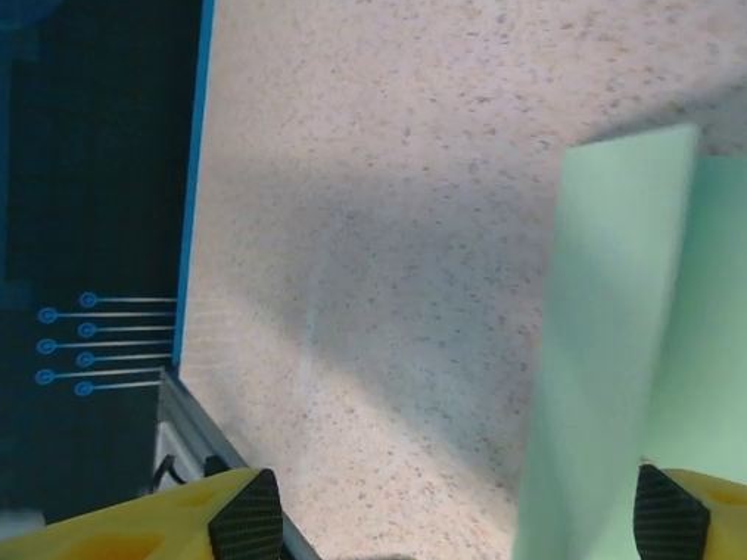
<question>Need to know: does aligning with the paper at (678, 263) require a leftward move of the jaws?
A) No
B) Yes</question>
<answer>A</answer>
